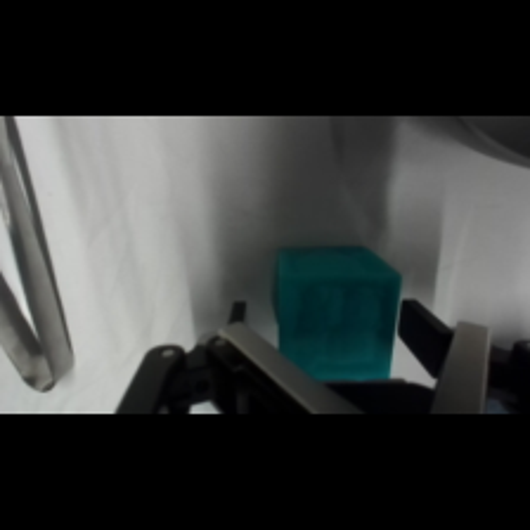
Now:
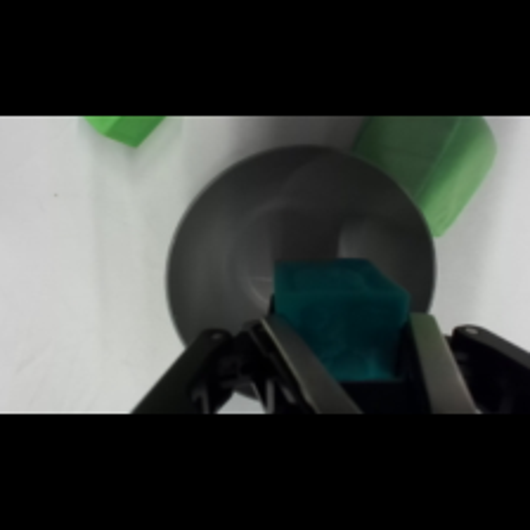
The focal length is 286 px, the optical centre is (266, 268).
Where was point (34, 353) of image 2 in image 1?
[108, 209]
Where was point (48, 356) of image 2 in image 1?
[129, 211]
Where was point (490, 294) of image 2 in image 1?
out of view
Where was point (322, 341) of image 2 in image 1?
moved
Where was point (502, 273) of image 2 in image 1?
out of view
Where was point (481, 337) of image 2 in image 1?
on the gripper
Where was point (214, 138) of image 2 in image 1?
out of view
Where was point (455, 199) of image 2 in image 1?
out of view
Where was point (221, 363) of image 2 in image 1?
on the gripper
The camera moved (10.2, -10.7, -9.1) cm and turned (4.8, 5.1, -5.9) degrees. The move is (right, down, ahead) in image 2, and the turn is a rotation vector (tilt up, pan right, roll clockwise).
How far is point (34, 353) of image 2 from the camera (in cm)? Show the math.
In image 1: (108, 209)
Lens distortion: small
Corrected for the turn = (108, 209) rotated by (-4.8, -5.1, 5.9) degrees = (82, 213)
Disparity in y = 213 − 353 = -140 px
Pixels from centre = 213 − 268 = -55 px
Depth = (focal length × move down − pixels from centre × move ahead) / disparity = (286 × (-10.7) − (-55) × (-9.1)) / (-140) = (-3060.2 − 500.5) / (-140) = -3560.7 / (-140) = 25.4 cm
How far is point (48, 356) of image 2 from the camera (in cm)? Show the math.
In image 1: (129, 211)
Lens distortion: small
Corrected for the turn = (129, 211) rotated by (-4.8, -5.1, 5.9) degrees = (104, 218)
Disparity in y = 218 − 356 = -138 px
Pixels from centre = 218 − 268 = -50 px
Depth = (focal length × move down − pixels from centre × move ahead) / disparity = (286 × (-10.7) − (-50) × (-9.1)) / (-138) = (-3060.2 − 455) / (-138) = -3515.2 / (-138) = 25.5 cm
